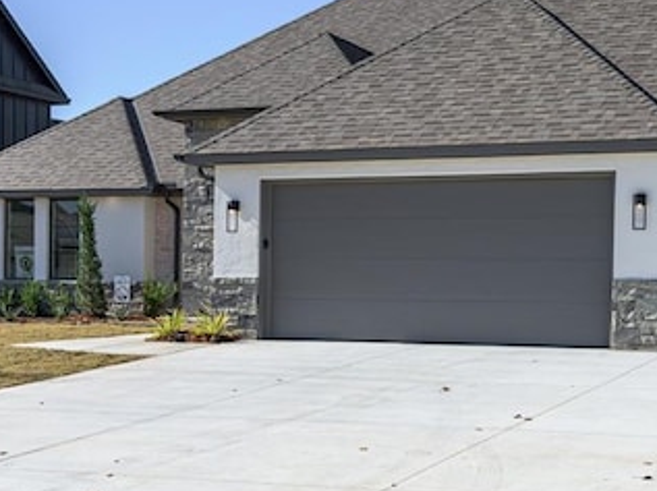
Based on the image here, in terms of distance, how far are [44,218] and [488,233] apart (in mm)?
12112

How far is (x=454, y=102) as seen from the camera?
1602 cm

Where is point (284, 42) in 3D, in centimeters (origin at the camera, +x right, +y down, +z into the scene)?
(-92, -435, 2297)

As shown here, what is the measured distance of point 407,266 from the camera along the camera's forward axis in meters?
16.0

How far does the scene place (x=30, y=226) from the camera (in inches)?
962

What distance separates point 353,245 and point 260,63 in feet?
24.5

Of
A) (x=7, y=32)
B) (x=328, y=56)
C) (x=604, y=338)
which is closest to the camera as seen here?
(x=604, y=338)

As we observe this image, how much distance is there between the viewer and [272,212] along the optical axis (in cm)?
1697

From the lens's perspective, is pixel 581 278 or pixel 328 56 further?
pixel 328 56

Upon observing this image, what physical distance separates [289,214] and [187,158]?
1813mm

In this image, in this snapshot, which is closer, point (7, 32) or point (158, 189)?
point (158, 189)

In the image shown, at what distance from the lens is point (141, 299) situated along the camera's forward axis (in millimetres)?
22567

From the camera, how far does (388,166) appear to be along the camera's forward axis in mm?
15905

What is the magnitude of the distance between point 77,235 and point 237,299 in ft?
26.2

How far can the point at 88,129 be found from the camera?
2542 centimetres

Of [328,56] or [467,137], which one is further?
[328,56]

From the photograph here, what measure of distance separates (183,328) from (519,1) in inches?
304

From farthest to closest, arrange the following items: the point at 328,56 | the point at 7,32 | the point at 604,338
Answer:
the point at 7,32
the point at 328,56
the point at 604,338

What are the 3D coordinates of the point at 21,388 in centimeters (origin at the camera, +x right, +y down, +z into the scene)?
(-338, 158, 1211)

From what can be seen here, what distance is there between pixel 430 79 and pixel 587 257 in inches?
155

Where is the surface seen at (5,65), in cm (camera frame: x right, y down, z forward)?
(-941, -528, 3195)

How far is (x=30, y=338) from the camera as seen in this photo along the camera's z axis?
59.2ft

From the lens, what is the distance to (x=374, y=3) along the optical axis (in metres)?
22.9
